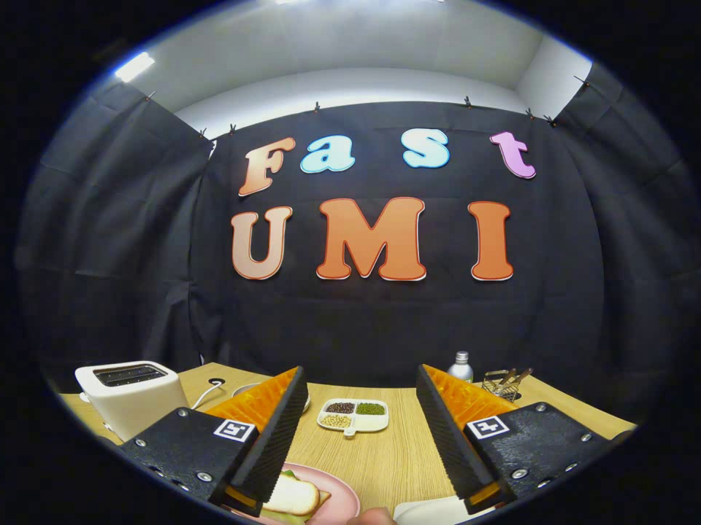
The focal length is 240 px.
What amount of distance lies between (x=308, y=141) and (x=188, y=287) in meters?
0.968

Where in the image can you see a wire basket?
(505,389)

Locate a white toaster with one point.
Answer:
(131, 396)

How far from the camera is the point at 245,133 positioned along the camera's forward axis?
3.729 feet

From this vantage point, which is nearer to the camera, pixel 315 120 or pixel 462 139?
pixel 462 139

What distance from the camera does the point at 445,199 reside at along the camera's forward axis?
0.780m

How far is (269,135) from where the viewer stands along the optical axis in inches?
42.14

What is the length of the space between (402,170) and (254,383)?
0.982m

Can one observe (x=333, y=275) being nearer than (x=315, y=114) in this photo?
Yes

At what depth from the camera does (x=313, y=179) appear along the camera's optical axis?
3.034 feet

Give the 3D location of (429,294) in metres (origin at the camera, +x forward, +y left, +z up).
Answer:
(0.734, -0.254, -0.116)

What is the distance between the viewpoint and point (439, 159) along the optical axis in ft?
2.677

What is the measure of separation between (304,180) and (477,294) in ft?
2.715

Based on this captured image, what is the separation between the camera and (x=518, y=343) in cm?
63.3

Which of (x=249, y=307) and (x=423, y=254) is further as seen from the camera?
(x=249, y=307)

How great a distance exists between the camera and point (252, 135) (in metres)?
1.112

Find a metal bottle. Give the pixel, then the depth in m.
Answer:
[461, 366], 0.407 m

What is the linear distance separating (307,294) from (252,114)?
1443 mm

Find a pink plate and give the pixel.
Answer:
(343, 493)

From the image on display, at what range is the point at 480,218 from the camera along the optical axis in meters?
0.741

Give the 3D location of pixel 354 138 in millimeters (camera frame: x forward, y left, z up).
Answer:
(927, -11, 632)
